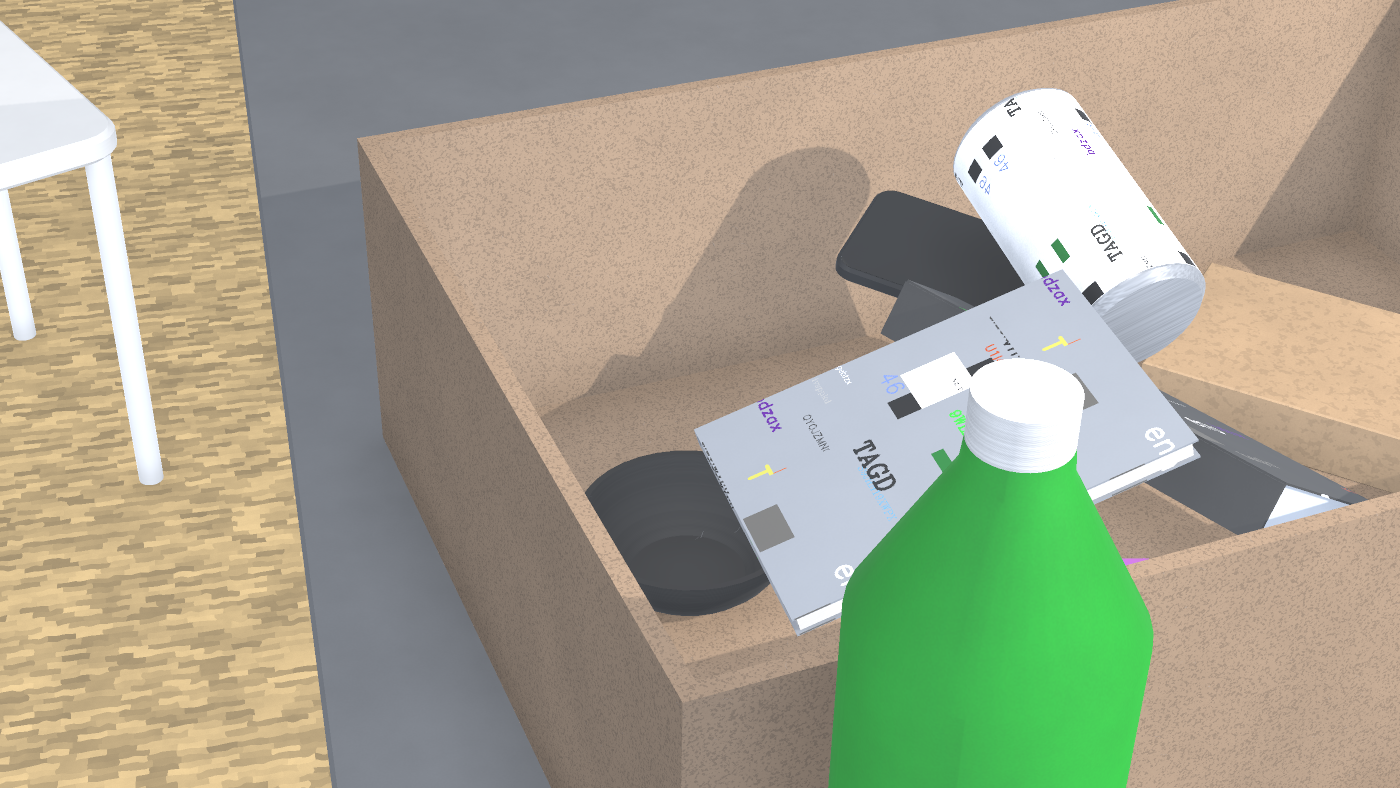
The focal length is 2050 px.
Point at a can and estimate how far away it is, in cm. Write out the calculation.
Position in the image: (1077, 216)
Endpoints: (989, 108), (1163, 347)
Span in pixels = √((1163 − 989)² + (347 − 108)²) = 296 px
Physical span ≈ 13.4 cm
Distance = focal length × physical span / span in pixels = 2050 × 13.4 / 296 = 92.8 cm
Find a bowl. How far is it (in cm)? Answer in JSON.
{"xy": [678, 533], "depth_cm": 97.0}
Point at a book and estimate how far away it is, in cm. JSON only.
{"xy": [907, 426], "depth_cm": 83.9}
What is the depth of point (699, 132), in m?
1.006
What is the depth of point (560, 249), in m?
1.012
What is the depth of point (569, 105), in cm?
97.5
